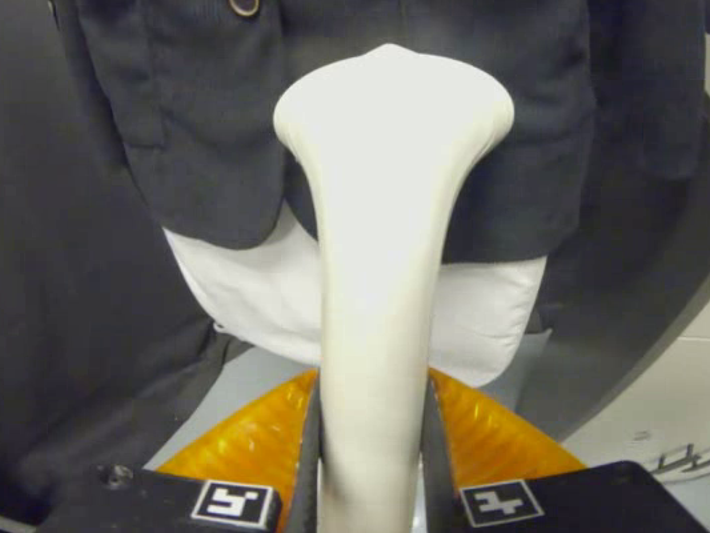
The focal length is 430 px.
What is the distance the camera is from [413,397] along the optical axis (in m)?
0.12

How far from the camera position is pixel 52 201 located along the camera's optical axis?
2.619 ft

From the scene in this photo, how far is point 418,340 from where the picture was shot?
12.4 cm

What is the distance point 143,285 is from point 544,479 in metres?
1.22

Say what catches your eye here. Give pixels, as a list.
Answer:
- white garment steamer (380,251)

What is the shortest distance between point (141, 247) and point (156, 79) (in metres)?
0.96

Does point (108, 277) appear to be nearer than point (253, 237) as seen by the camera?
No

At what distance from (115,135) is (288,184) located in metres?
0.19

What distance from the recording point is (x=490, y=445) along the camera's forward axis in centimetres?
10.0

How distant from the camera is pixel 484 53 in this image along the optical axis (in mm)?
165

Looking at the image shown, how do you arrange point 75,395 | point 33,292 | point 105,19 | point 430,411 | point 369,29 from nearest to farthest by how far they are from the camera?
point 430,411 → point 369,29 → point 105,19 → point 33,292 → point 75,395

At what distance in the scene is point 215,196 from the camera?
272 mm

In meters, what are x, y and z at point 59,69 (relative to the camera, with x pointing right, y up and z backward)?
(-0.667, 0.454, -0.674)

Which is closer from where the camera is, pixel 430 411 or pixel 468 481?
pixel 468 481

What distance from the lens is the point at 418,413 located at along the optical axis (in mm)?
118

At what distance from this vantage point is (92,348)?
1009 millimetres

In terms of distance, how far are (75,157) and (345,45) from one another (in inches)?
35.87

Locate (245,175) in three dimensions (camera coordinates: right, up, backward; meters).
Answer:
(-0.067, 0.062, -0.252)
